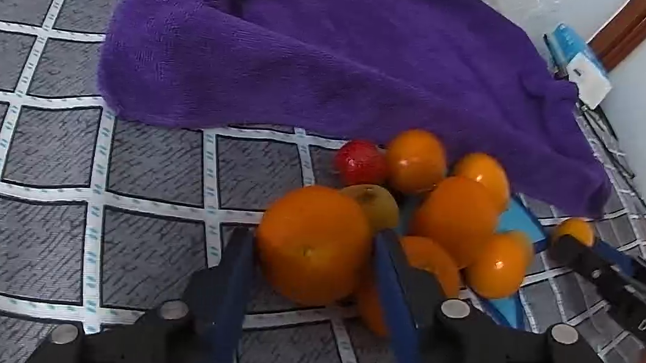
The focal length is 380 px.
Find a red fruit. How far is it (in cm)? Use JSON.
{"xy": [361, 163], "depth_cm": 15.4}
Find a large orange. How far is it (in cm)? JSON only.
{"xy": [315, 237], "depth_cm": 10.5}
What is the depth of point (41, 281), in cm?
8.6
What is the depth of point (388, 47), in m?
0.249
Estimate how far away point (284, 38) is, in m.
0.143
